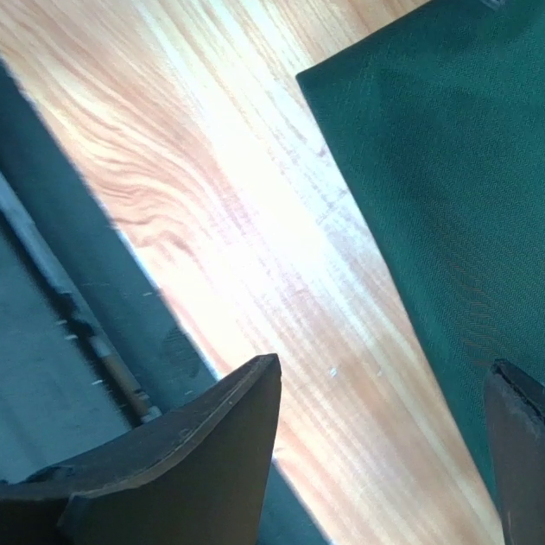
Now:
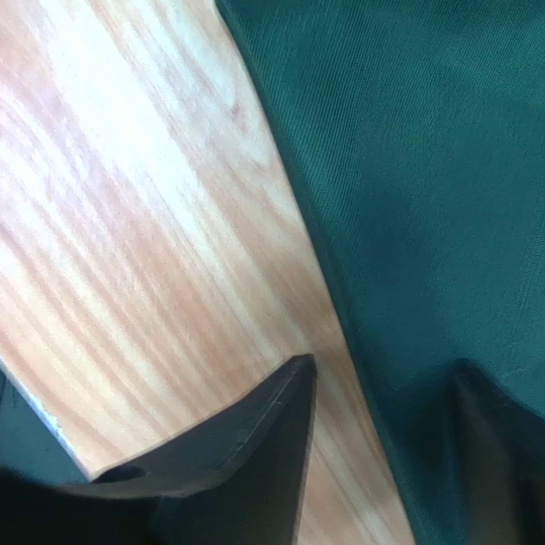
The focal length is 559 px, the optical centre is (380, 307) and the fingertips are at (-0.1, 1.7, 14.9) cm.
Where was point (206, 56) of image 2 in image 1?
[301, 120]
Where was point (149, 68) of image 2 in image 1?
[267, 135]
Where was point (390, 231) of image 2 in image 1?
[438, 226]
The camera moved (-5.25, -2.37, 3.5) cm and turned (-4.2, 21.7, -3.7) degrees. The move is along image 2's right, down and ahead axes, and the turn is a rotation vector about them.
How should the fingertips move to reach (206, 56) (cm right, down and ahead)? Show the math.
In image 1: (301, 120)
Lens distortion: small
Without the rotation = (301, 120) rotated by (4.2, -21.7, 3.7) degrees = (71, 30)
Shift in x = 71 - 206 = -135 px
Pixels from centre = 71 - 380 = -309 px
Depth = (focal length × move right - pixels from centre × move ahead) / shift = (559 × (-5.25) - (-309) × 3.5) / (-135) = (-2934.75 - (-1081.5)) / (-135) = -1853.25 / (-135) = 13.7 cm
Right of the camera = (x - centre x) × depth / focal length = (206 - 380) × 13.7 / 559 = -4.3 cm
Down from the camera = (y - centre y) × depth / focal length = (56 - 307) × 13.7 / 559 = -6.2 cm
Offset = (right, down, depth) - fingertips = (-4.3, -6.2, 13.7) - (-0.1, 1.7, 14.9) = (-4.2, -7.9, -1.2) cm
If I closed now, would that point be between the fingertips? no
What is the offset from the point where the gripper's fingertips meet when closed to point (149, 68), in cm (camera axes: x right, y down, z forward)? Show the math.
In image 1: (267, 135)
Lens distortion: small
Without the rotation = (267, 135) rotated by (4.2, -21.7, 3.7) degrees = (24, 39)
Shift in x = 24 - 149 = -125 px
Pixels from centre = 24 - 380 = -356 px
Depth = (focal length × move right - pixels from centre × move ahead) / shift = (559 × (-5.25) - (-356) × 3.5) / (-125) = (-2934.75 - (-1246)) / (-125) = -1688.75 / (-125) = 13.5 cm
Right of the camera = (x - centre x) × depth / focal length = (149 - 380) × 13.5 / 559 = -5.6 cm
Down from the camera = (y - centre y) × depth / focal length = (68 - 307) × 13.5 / 559 = -5.8 cm
Offset = (right, down, depth) - fingertips = (-5.6, -5.8, 13.5) - (-0.1, 1.7, 14.9) = (-5.5, -7.5, -1.4) cm
If I closed now, would that point be between the fingertips? no
